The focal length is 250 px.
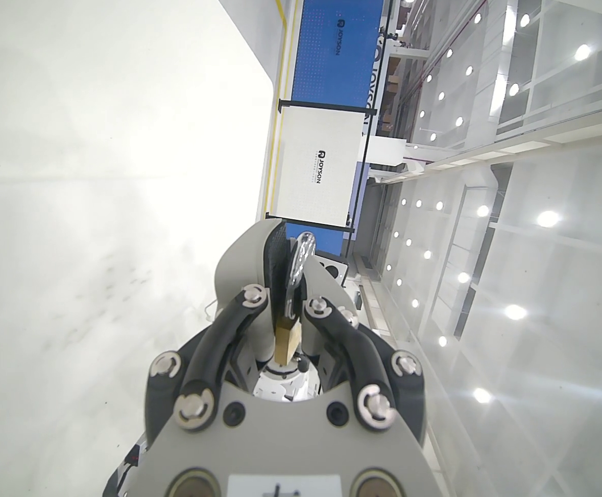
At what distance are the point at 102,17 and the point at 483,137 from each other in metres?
7.45

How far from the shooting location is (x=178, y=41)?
9.07 inches

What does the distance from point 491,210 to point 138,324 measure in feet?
24.79

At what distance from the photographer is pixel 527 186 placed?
16.578ft

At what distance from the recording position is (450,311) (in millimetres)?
6224

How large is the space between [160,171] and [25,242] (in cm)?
13.9

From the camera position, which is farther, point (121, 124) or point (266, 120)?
point (266, 120)

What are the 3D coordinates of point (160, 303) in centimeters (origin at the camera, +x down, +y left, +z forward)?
(7.2, 18.2, 30.4)

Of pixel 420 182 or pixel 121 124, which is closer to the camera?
pixel 121 124

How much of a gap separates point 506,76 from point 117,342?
25.492ft

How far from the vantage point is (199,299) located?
41.9 cm

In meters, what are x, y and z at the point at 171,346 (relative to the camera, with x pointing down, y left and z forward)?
(0.149, 0.197, 0.358)

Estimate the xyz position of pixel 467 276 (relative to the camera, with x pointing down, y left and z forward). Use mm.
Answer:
(702, -4113, 6068)

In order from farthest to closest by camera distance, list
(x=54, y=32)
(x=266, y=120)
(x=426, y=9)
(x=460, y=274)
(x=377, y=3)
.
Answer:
1. (x=426, y=9)
2. (x=460, y=274)
3. (x=377, y=3)
4. (x=266, y=120)
5. (x=54, y=32)

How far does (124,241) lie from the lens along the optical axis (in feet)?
0.73

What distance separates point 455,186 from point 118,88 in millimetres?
7881

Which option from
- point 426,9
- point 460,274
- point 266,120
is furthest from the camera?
point 426,9

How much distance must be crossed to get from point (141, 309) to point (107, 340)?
47 millimetres

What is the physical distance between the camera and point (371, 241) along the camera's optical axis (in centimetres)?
923.7

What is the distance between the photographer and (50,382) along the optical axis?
0.568ft

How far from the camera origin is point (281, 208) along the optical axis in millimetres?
3269

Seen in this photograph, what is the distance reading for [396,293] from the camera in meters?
8.21

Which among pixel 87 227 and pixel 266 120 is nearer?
pixel 87 227
